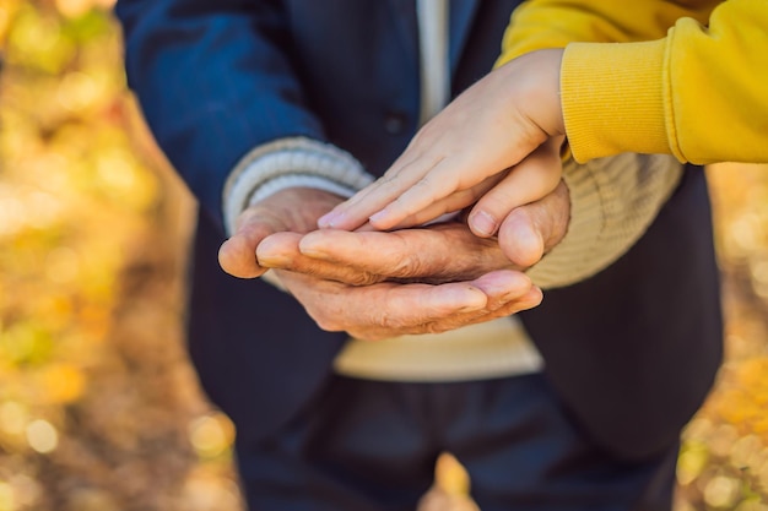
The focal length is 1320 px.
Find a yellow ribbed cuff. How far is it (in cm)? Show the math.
Position in the image: (614, 98)
Edge pixels: (611, 43), (617, 153)
Apparent size = √((617 − 611)² + (153 − 43)²) = 110 px
Real size ≈ 6.3 cm
Depth = focal length × real size / apparent size = 1320 × 6.3 / 110 = 75.6 cm
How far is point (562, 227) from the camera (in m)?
0.818
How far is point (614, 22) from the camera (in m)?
0.820
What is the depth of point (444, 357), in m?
1.014
